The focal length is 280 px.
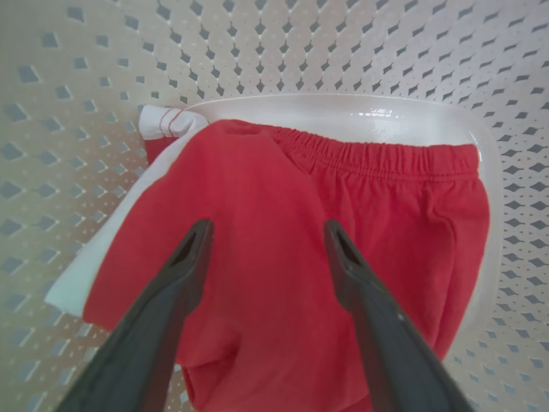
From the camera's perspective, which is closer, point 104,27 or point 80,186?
point 104,27

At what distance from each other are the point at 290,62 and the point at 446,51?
9.1cm

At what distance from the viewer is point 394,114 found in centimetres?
21.3

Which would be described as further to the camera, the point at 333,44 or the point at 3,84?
the point at 333,44

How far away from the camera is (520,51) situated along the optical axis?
14.7 centimetres

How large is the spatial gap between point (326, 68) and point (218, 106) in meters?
0.076

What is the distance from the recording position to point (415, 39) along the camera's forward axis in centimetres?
15.5

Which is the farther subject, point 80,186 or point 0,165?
point 80,186

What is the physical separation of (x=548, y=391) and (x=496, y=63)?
186 mm

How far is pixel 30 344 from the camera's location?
0.320 feet

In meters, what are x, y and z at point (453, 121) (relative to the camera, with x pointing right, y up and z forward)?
(0.133, 0.063, 0.208)

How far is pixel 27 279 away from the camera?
0.101 m

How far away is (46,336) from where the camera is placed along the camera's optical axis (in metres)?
0.105

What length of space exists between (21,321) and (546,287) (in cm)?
27.1

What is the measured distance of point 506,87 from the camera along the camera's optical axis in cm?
16.9

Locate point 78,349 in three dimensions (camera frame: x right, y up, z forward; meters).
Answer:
(-0.093, -0.068, 0.121)

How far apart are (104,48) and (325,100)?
141 mm

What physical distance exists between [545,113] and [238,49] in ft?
0.596

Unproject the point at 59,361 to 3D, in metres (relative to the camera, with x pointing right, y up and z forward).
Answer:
(-0.093, -0.067, 0.109)

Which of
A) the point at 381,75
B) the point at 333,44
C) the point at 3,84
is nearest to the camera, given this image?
the point at 3,84

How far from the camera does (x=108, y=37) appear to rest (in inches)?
4.64

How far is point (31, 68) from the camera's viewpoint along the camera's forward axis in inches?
3.79

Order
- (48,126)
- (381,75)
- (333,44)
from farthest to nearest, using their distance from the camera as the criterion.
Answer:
(381,75)
(333,44)
(48,126)
